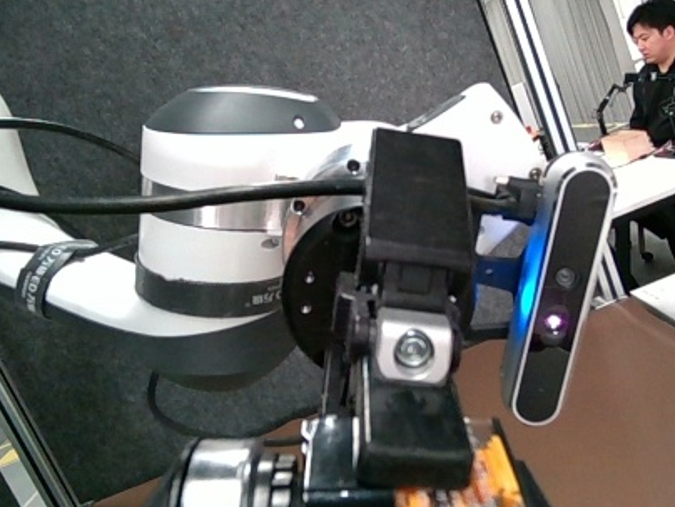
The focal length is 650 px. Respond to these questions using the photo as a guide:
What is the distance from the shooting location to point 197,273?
1.077ft

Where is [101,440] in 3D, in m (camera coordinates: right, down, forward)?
(-0.478, 0.381, 1.370)

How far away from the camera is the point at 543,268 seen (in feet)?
0.723

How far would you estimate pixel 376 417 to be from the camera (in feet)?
0.417

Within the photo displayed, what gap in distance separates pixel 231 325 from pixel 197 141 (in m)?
0.095

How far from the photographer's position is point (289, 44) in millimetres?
1250

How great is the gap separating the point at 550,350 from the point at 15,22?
130.3cm

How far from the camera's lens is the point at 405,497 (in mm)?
118

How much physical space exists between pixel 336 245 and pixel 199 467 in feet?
0.438

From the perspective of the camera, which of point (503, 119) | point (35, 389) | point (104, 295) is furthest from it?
point (35, 389)

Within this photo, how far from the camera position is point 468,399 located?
1.099m

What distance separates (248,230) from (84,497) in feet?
4.184

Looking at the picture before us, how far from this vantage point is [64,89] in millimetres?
1265

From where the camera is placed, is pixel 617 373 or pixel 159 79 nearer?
pixel 617 373

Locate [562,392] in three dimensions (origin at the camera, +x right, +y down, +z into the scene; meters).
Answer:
(0.085, 0.052, 0.236)

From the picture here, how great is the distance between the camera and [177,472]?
13.6 cm

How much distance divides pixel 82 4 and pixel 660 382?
3.912 feet

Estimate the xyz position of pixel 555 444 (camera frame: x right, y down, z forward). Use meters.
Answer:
(0.302, 0.264, 0.869)

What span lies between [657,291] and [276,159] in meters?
1.079

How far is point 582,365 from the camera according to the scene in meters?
1.047

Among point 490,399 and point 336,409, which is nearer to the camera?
point 336,409

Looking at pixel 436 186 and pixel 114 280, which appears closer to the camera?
pixel 436 186

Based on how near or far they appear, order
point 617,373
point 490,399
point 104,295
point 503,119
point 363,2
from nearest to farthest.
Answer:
point 503,119 < point 104,295 < point 617,373 < point 490,399 < point 363,2
